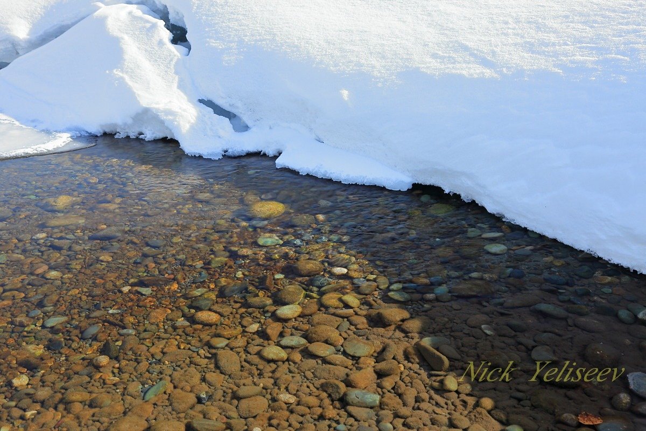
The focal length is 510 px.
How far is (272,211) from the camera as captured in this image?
4.04m

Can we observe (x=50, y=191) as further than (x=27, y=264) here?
Yes

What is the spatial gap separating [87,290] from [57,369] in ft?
2.31

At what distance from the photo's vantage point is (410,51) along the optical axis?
4.93 m

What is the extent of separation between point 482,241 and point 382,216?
0.77 metres

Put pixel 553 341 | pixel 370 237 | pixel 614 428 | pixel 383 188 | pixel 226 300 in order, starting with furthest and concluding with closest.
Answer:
pixel 383 188 → pixel 370 237 → pixel 226 300 → pixel 553 341 → pixel 614 428

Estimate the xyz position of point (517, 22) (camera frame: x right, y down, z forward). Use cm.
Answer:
(191, -189, 496)

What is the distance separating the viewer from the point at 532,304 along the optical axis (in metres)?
2.82

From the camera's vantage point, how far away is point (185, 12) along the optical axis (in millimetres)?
6480

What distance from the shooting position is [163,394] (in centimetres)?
234

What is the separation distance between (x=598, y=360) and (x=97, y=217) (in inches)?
142

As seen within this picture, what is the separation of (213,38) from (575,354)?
515 centimetres

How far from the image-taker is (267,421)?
217 centimetres

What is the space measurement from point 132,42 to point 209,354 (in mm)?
4946

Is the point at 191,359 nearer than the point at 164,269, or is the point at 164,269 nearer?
the point at 191,359

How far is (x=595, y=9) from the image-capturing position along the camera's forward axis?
4.85m

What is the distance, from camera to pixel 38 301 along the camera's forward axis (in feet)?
10.0

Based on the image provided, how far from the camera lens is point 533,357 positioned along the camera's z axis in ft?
8.05

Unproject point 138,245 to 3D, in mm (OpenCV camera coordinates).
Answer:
(-1325, 218, 3629)

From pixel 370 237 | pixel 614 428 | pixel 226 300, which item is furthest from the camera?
pixel 370 237

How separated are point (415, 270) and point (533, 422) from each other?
123 cm

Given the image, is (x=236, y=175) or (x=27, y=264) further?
(x=236, y=175)

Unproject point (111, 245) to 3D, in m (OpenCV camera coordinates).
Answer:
(-1.52, 0.22, 3.64)
